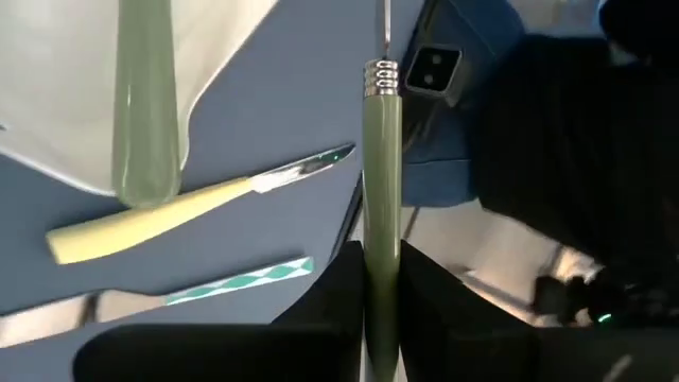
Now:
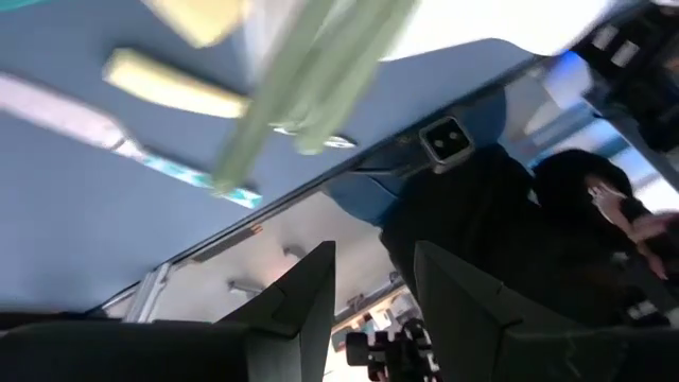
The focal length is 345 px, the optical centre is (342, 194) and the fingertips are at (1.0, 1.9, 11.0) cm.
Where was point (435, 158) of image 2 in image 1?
[436, 95]
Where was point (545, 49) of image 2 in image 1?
out of view
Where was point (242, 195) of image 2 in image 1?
[290, 268]
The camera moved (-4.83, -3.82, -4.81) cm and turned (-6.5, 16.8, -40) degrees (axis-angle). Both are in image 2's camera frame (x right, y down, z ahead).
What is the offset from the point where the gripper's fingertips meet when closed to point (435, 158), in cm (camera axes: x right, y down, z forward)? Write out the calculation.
Same point in image 1: (436, 95)
Lens distortion: small
Without the rotation = (436, 95) rotated by (6.5, -16.8, 40) degrees = (394, 110)
Disparity in y = 110 - 158 = -48 px
Pixels from centre = 110 - 194 = -84 px
Depth = (focal length · move down - pixels from centre · move ahead) / disparity = (345 · (-3.82) - (-84) · (-4.81)) / (-48) = (-1317.9 - 404.04) / (-48) = -1721.94 / (-48) = 35.9 cm
Right of the camera = (x - centre x) · depth / focal length = (435 - 342) · 35.9 / 345 = 9.7 cm
Down from the camera = (y - centre y) · depth / focal length = (158 - 194) · 35.9 / 345 = -3.7 cm
From the fingertips = (right, down, depth) - fingertips = (9.7, -3.7, 35.9) - (1.0, 1.9, 11.0) = (8.7, -5.6, 24.9) cm
Is that point where the fingertips would close? no
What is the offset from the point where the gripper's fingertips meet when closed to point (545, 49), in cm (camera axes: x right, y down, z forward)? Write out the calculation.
Same point in image 1: out of view, so can't triangulate
Depth by eye ≈ 19.6 cm
Right of the camera ≈ 11.7 cm
Down from the camera ≈ -8.4 cm
From the fingertips = (right, down, depth) - fingertips = (11.7, -8.4, 19.6) - (1.0, 1.9, 11.0) = (10.7, -10.3, 8.6) cm
Is that point where the fingertips would close? no
